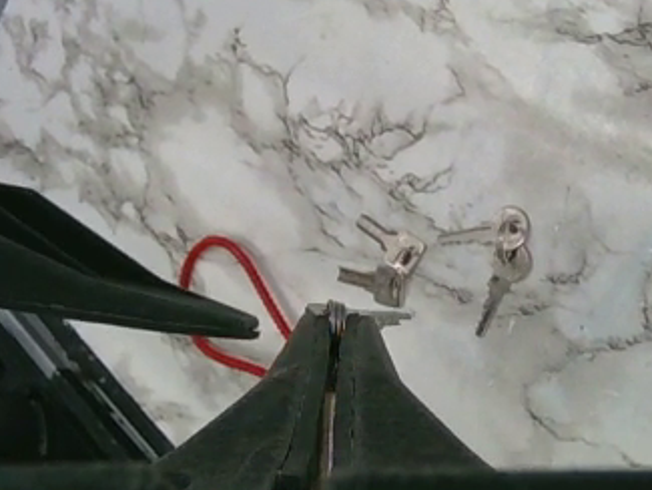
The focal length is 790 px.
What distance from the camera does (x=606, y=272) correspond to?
31.5 cm

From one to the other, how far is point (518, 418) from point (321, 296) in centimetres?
12.0

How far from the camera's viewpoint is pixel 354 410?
0.096 metres

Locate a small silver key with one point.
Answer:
(374,316)

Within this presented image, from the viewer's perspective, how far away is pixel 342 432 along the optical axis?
0.090 meters

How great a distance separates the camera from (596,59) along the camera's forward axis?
32.5 cm

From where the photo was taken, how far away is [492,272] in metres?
0.346

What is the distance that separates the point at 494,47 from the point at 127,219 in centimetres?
26.0

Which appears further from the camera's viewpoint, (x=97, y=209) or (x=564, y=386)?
(x=97, y=209)

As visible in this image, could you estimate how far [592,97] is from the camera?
1.066ft

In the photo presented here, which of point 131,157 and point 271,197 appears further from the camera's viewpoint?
point 131,157

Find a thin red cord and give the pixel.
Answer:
(261, 290)

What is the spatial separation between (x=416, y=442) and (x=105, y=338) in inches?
17.57

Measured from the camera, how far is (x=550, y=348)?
1.070 ft

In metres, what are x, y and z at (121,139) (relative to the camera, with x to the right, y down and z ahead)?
(-0.131, -0.068, 0.514)

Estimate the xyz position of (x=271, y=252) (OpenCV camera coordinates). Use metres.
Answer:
(-0.028, 0.004, 0.426)

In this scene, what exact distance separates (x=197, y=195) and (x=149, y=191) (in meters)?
0.043

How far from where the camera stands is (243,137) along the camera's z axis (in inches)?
17.59

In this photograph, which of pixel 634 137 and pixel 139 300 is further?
pixel 634 137
